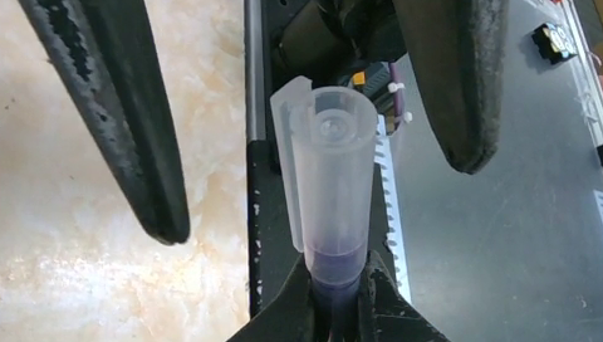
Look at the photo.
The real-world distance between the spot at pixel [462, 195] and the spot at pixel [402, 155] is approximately 74 mm.
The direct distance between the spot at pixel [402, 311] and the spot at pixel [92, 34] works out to 67 mm.
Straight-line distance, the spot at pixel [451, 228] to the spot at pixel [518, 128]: 201 mm.
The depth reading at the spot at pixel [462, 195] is 485 mm.
